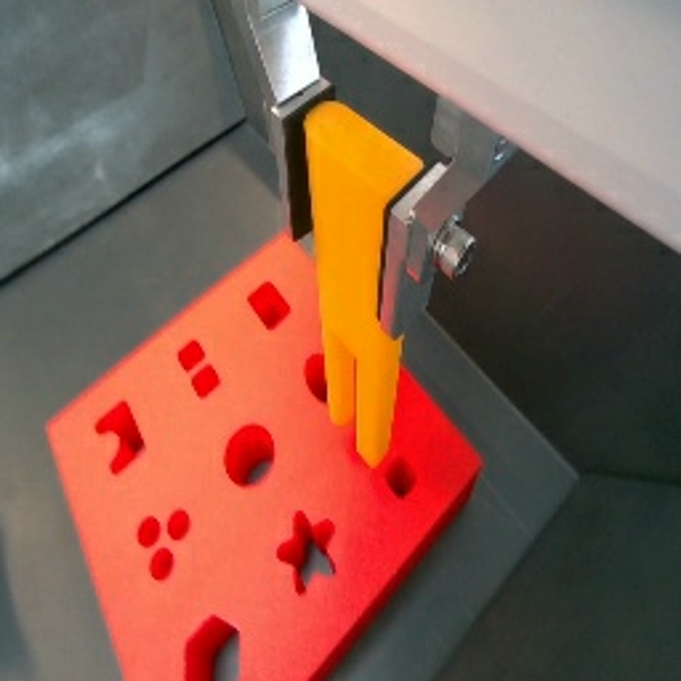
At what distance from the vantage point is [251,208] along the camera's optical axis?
47.7 cm

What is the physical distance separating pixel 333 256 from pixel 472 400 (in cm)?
23.4

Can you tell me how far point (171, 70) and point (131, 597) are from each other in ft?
1.518

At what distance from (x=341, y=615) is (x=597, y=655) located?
13.4cm

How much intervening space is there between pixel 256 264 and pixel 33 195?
297mm

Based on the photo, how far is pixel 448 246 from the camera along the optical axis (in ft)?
0.353

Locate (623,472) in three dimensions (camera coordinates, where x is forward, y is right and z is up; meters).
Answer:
(0.284, 0.201, -0.068)

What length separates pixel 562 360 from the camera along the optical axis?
29.7 centimetres

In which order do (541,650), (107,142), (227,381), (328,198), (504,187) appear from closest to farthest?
(328,198) → (541,650) → (504,187) → (227,381) → (107,142)

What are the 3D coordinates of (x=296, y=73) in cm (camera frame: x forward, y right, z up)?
(13.0, -1.1, 6.3)

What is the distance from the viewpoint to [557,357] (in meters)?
0.300

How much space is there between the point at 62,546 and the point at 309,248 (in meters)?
0.295

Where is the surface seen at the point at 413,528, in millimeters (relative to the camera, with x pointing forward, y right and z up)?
(259, 51, -88)

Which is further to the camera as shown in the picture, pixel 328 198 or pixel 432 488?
pixel 432 488

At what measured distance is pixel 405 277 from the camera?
0.125 m

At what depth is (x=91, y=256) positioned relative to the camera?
46.7 centimetres

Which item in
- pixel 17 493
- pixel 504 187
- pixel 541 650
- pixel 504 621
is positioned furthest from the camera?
pixel 17 493

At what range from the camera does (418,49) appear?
0.079 meters

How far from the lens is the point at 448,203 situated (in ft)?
0.348

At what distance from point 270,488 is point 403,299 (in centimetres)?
18.1

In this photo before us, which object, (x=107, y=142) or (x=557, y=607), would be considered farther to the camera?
(x=107, y=142)

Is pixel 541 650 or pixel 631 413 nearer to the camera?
pixel 541 650

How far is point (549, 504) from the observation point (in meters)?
0.306
